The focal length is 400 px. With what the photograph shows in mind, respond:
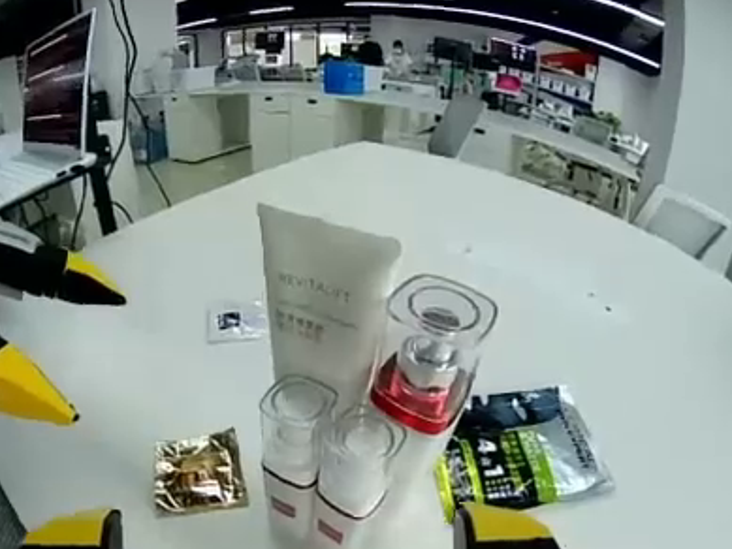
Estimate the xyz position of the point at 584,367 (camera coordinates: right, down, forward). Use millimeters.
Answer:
(240, 88, 374)

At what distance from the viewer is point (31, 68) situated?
1.626 feet

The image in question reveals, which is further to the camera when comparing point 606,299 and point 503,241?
point 503,241

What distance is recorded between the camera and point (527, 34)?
14.639 feet

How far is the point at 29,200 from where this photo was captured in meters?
0.40

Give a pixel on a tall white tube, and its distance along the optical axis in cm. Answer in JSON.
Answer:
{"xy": [326, 309], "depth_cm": 15.4}

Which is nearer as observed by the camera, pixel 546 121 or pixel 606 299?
pixel 606 299

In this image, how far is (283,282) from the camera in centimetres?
15.8

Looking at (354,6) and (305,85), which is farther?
(354,6)

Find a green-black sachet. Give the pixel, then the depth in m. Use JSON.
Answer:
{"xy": [520, 448], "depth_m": 0.275}

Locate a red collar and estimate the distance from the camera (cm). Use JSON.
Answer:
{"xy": [414, 407], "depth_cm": 14.8}

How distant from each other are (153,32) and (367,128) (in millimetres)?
2646

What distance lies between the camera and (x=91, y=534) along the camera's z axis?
0.07 metres

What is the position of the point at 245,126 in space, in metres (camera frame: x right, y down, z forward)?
(-1.098, -1.469, 3.546)

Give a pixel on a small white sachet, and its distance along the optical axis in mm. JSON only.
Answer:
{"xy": [238, 324], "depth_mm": 375}

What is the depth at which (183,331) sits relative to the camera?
0.35 metres

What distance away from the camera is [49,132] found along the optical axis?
49.0 cm

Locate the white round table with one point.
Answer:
(670,375)

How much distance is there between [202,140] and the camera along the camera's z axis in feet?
10.93

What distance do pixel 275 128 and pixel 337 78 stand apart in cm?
60.5

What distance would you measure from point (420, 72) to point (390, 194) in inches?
200.81

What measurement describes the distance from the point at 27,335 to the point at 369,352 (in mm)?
406

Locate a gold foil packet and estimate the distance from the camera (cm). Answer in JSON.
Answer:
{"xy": [202, 472], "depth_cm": 22.8}
